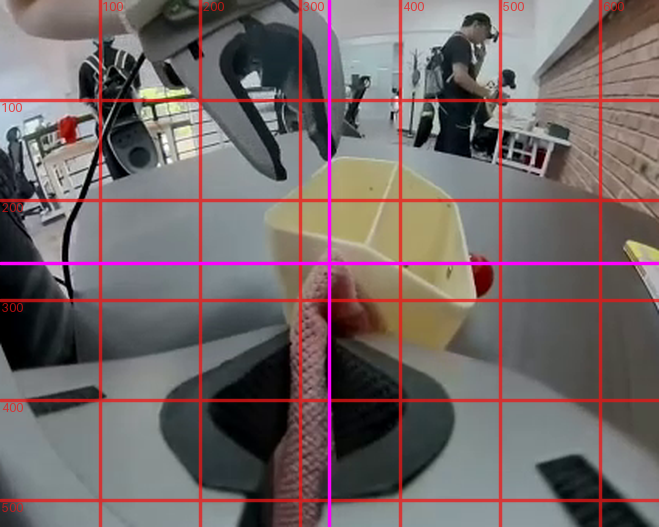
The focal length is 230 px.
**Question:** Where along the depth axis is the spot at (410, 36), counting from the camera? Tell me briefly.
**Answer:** 128.7 in.

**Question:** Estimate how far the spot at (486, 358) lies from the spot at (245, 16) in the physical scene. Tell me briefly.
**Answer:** Close to 11.2 in.

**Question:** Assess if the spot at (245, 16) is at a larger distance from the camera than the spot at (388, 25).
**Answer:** No.

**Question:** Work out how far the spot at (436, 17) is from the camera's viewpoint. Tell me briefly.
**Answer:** Close to 110.0 in.

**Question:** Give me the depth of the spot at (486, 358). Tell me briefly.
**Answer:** The camera is 6.3 in from the spot at (486, 358).

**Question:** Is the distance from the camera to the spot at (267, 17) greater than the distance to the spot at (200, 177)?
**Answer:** No.

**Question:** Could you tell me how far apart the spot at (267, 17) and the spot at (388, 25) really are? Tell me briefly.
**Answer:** It comes to 233.1 in.

